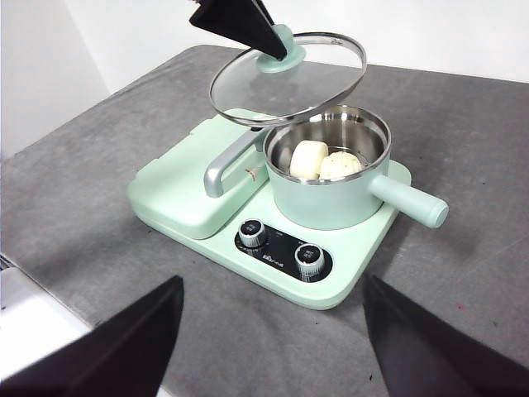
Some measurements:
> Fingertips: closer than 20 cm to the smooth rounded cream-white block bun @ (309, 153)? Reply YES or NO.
NO
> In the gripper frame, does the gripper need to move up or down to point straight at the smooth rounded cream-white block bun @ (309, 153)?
down
